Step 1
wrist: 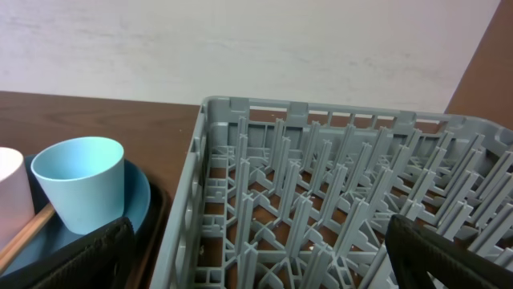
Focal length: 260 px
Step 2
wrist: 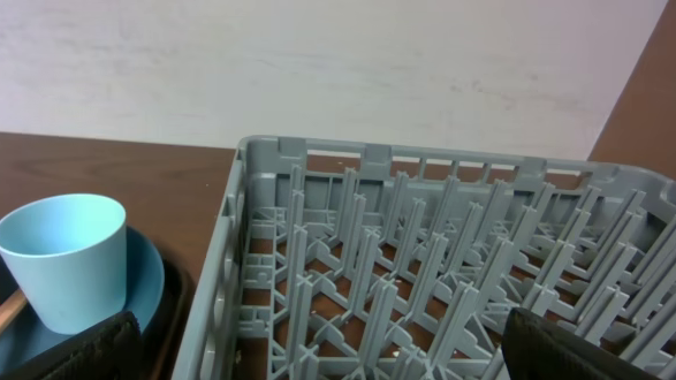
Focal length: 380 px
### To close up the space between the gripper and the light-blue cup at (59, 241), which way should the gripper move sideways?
left

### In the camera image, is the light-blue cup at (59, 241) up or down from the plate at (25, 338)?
up

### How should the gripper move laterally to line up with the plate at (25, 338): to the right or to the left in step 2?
left

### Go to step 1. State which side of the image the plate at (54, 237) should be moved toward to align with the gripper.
right

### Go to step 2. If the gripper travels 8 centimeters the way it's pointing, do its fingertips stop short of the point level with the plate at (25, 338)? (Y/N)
Y

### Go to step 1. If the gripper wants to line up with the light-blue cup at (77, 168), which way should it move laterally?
left

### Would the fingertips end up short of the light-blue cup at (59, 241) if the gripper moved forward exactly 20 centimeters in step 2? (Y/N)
N

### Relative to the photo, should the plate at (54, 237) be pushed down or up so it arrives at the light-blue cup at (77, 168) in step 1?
up

